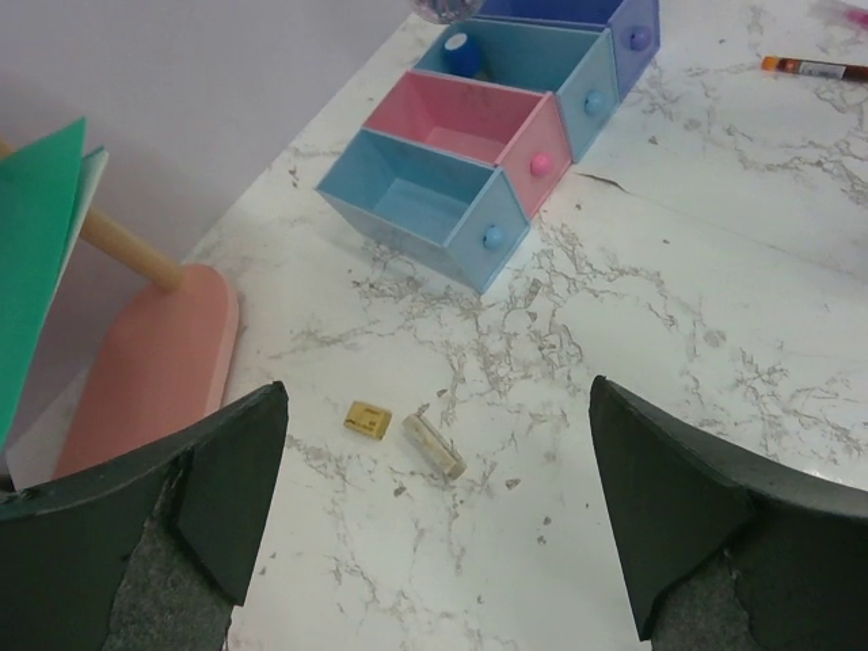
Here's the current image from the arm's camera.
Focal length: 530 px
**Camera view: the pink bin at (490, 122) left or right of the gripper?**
right

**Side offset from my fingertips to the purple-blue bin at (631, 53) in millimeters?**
right by 165

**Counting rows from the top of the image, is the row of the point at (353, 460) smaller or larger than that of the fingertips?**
larger

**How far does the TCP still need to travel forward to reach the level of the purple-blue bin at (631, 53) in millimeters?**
390

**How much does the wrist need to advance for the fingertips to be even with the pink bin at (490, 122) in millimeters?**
379

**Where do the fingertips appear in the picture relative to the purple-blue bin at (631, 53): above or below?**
below

